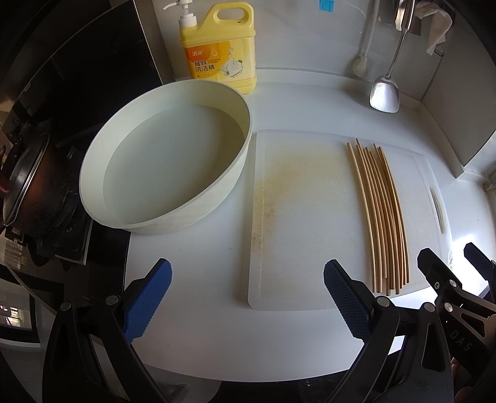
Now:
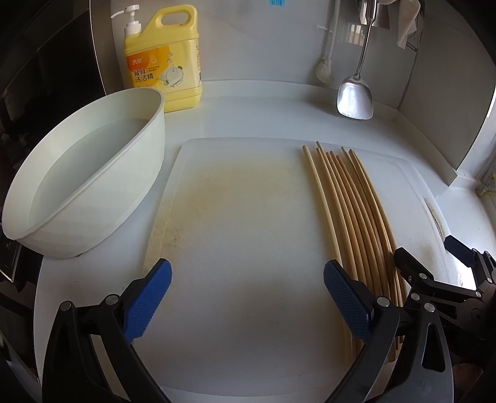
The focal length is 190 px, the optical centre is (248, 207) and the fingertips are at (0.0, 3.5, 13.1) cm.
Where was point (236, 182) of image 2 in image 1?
[305, 170]
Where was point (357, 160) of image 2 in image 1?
[384, 157]
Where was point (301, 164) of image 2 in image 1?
[346, 156]
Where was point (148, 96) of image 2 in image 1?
[221, 91]
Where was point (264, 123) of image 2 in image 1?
[314, 115]
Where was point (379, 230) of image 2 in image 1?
[396, 222]
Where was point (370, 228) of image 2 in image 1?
[391, 220]
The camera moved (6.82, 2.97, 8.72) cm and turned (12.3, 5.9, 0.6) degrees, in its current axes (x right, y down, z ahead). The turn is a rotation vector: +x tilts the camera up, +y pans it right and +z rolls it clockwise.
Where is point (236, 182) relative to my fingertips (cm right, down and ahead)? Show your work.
Same point in image 1: (305, 170)
Lens distortion: too large to triangulate
Depth: about 19.3 cm
Right of the camera = (x - centre x) * depth / focal length = (236 - 248) * 19.3 / 190 = -1.2 cm
Down from the camera = (y - centre y) * depth / focal length = (182 - 207) * 19.3 / 190 = -2.5 cm
From the fingertips = (right, down, depth) - fingertips = (-1.2, -2.5, 19.3) - (0.0, 3.5, 13.1) = (-1.2, -6.0, 6.2) cm
If I closed now, would that point be between the fingertips? no
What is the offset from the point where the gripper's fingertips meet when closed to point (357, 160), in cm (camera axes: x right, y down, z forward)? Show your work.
Same point in image 1: (384, 157)
Lens distortion: too large to triangulate
Depth: about 21.4 cm
Right of the camera: about 14.4 cm
Down from the camera: about -6.1 cm
From the fingertips = (right, down, depth) - fingertips = (14.4, -6.1, 21.4) - (0.0, 3.5, 13.1) = (14.4, -9.6, 8.3) cm
If I closed now, would that point be between the fingertips? no
